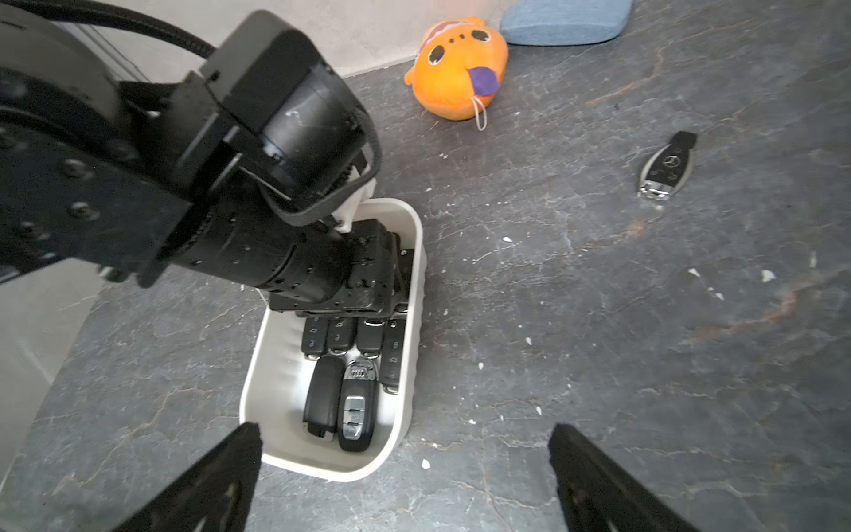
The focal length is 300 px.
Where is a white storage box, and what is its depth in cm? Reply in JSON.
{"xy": [297, 451], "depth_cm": 27.6}
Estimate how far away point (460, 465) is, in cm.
26.3
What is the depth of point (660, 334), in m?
0.253
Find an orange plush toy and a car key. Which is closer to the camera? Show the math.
Orange plush toy: at (456, 74), depth ≈ 34.2 cm
Car key: at (359, 394), depth ≈ 29.7 cm
Depths: 29.7 < 34.2
Closer: car key
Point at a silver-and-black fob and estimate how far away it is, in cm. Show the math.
Location: (666, 172)
Edges: (649, 198), (692, 133)
Size in pixels = √((692 - 649)² + (198 - 133)²) = 78 px
Physical size ≈ 7.5 cm
Depth = focal length × physical size / size in pixels = 300 × 7.5 / 78 = 28.8 cm
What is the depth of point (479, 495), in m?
0.250
